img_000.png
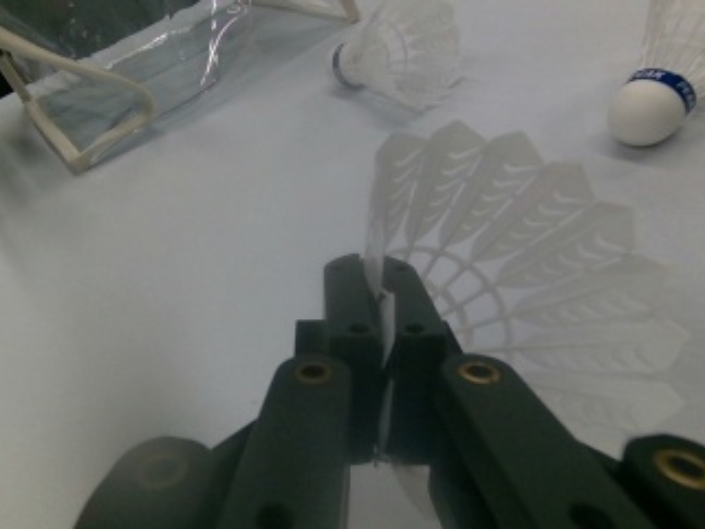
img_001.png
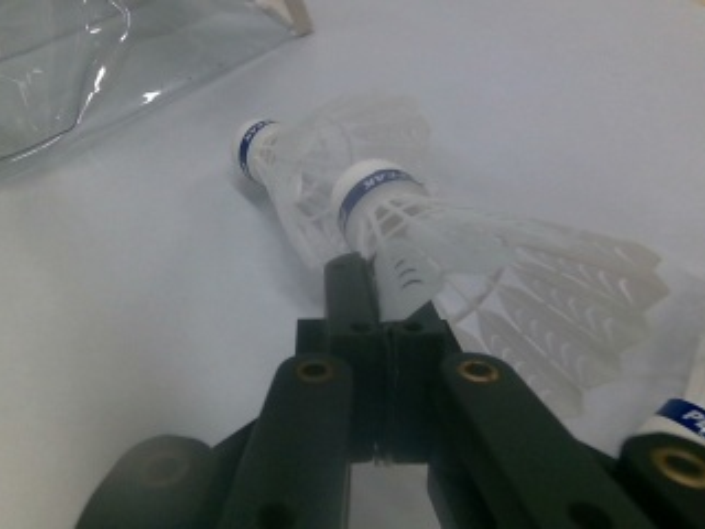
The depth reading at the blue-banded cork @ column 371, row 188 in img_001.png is 13.4 cm.
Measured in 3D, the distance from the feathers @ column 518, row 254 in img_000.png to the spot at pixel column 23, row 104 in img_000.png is 49.9 cm.
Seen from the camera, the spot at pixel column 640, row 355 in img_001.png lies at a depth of 14.2 cm.
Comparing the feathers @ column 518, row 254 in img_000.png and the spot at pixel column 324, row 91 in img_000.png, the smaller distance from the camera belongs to the feathers @ column 518, row 254 in img_000.png.
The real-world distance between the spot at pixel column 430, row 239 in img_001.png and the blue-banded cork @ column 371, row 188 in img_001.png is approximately 2.6 cm.
